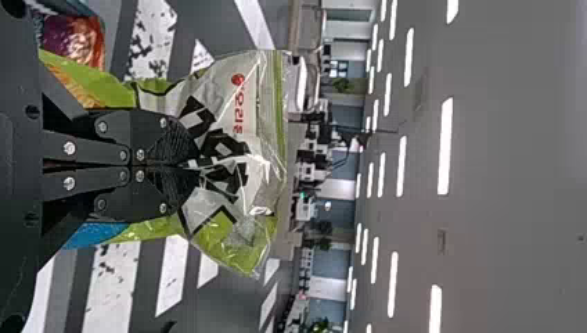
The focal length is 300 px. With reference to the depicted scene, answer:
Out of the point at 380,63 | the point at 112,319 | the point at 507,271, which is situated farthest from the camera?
the point at 380,63

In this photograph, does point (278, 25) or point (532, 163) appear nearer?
point (532, 163)

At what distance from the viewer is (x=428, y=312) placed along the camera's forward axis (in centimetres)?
398.4

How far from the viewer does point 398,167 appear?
6.528 meters

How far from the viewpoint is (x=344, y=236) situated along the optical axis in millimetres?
14445

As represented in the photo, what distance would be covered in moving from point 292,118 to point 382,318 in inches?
190.75

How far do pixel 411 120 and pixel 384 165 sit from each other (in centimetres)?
266.3

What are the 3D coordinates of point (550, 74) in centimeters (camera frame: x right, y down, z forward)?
(185.3, -65.6, 214.8)

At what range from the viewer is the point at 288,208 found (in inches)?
297.10

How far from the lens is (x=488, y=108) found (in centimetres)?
298.8

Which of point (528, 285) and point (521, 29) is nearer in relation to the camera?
point (528, 285)

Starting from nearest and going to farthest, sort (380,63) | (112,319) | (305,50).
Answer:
(112,319) → (305,50) → (380,63)

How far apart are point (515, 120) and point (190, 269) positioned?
3.170 meters

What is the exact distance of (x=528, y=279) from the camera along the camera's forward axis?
7.063 feet

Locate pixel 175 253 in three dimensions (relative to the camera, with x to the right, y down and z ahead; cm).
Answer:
(-99.7, 74.2, 251.8)

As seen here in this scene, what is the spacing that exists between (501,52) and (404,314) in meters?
4.155

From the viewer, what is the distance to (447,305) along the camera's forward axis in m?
3.412

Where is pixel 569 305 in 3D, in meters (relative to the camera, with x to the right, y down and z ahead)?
(1.645, 0.840, 1.781)

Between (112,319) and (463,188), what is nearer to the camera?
(112,319)

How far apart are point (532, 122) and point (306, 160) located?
23.349 feet

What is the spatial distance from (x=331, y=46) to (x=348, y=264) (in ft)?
34.531

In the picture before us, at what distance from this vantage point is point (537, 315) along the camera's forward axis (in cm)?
202.7

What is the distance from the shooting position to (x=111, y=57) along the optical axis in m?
1.612
